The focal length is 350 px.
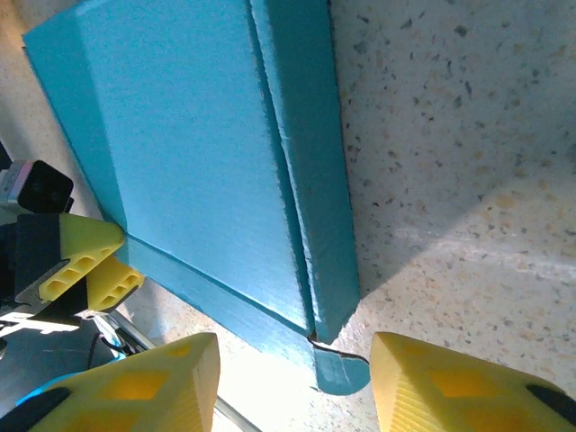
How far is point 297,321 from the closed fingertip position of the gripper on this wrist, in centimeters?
4.4

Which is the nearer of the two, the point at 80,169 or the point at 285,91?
the point at 285,91

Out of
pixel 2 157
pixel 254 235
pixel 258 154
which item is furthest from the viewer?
pixel 2 157

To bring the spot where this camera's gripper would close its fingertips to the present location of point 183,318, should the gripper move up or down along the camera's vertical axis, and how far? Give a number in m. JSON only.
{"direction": "down", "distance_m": 0.060}

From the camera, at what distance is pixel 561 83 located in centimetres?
7.6

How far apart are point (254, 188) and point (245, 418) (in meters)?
0.32

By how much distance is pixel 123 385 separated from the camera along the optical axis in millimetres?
72

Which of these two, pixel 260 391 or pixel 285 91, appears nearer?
pixel 285 91

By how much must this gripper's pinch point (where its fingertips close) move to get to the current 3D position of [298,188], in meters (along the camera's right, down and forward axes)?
(0.001, -0.044, 0.014)

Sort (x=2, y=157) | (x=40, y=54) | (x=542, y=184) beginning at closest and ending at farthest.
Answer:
(x=542, y=184), (x=40, y=54), (x=2, y=157)

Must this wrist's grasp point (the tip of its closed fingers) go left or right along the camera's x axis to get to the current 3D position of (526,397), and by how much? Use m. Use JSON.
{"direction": "right", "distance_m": 0.040}

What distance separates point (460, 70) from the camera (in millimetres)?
88

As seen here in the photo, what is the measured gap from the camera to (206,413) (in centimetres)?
8.4

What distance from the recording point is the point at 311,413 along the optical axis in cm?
24.2

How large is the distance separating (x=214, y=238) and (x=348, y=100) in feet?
0.27

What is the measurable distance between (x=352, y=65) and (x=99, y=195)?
0.21 metres

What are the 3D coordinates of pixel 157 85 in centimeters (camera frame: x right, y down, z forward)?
(-4.9, -5.0, 13.1)

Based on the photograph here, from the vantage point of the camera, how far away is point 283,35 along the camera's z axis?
0.09 metres

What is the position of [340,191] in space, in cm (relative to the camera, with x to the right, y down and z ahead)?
(1.8, -1.0, 12.5)

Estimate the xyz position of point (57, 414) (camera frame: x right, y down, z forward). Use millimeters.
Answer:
(-38, 32, 58)

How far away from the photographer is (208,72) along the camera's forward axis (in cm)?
10.7

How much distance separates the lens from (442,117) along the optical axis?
0.314ft

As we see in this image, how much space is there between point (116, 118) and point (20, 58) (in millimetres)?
223

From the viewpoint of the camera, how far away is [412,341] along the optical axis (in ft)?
0.28

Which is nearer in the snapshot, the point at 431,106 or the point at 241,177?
the point at 431,106

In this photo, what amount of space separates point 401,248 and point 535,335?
47mm

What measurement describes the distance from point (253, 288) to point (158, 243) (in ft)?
0.28
